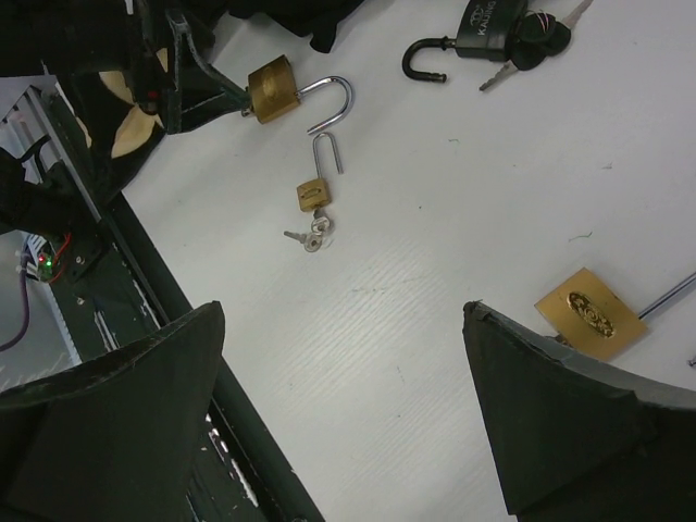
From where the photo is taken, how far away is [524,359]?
9.9 centimetres

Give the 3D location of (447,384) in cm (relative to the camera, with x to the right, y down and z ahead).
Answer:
(7.9, 9.7, 33.7)

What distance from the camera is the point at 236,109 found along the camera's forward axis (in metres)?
0.390

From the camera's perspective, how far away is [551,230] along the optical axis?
1.088ft

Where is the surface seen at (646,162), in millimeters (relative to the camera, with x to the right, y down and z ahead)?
(224, -75, 316)

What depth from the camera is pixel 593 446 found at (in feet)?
0.236

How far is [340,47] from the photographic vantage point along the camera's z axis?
0.460m

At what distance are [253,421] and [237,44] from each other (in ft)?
1.464

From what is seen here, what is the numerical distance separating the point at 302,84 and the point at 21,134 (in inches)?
21.07

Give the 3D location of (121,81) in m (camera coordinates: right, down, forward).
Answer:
(-0.263, -0.211, 0.488)

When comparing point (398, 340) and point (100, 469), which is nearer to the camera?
point (100, 469)

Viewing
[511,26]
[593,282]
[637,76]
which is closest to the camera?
[593,282]

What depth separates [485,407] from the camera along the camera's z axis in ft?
0.414

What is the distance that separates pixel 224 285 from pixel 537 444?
39.7 centimetres

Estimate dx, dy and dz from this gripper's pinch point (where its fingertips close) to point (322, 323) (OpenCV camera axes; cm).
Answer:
(-2.2, 4.0, 24.4)

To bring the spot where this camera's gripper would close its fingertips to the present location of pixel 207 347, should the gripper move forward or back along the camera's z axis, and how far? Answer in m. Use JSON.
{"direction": "back", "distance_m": 0.020}

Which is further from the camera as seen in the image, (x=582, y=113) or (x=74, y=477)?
(x=582, y=113)

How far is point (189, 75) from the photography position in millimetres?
329

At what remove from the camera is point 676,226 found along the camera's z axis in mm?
298

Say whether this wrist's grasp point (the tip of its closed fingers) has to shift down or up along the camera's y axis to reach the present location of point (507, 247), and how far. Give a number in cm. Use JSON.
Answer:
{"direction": "up", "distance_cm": 2.9}

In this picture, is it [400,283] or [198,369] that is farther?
[400,283]

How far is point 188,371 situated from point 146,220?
46.5cm

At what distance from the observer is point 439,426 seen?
1.089 ft

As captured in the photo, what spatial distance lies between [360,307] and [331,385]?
0.074 metres

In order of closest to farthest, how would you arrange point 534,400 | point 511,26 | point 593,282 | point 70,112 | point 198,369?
point 534,400, point 198,369, point 593,282, point 511,26, point 70,112

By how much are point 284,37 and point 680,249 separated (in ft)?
1.473

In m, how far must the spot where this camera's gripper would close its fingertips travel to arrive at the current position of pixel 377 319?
0.228
